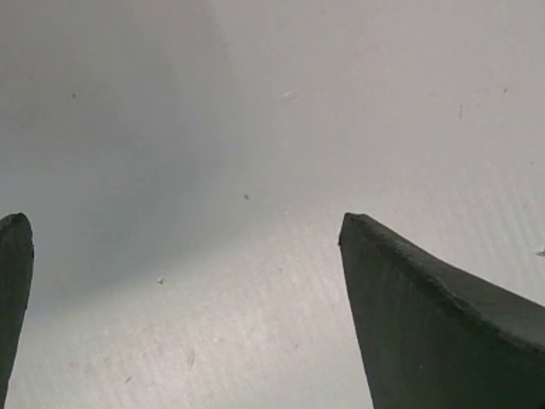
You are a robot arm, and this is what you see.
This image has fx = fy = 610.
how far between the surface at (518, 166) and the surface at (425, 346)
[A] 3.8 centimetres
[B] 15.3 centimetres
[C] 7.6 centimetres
[B]
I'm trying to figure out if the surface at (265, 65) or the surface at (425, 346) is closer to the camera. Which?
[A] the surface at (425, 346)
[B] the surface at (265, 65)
[A]
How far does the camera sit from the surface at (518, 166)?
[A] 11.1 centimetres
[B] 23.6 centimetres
[B]
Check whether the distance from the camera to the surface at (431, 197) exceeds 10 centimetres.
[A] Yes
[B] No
[A]
